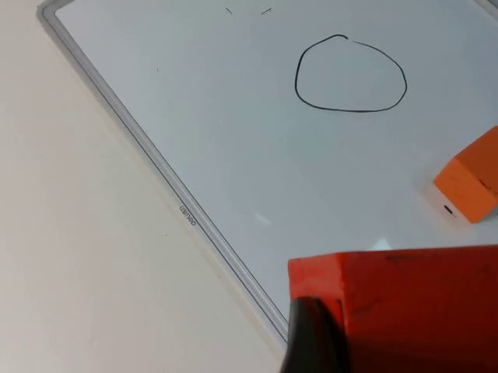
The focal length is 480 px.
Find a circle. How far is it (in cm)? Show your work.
Pixel: (350, 74)
Opposite edges: (297, 67), (405, 81)
Size in the image = √((405 - 297)² + (81 - 67)²) = 109 px
True size ≈ 10.6 cm
Distance from the camera = focal length · true size / size in the image = 480 · 10.6 / 109 = 46.7 cm
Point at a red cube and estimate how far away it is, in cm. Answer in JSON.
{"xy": [405, 303], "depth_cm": 10.7}
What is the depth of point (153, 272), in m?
0.41
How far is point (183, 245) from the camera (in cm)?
41.4
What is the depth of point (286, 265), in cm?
40.2
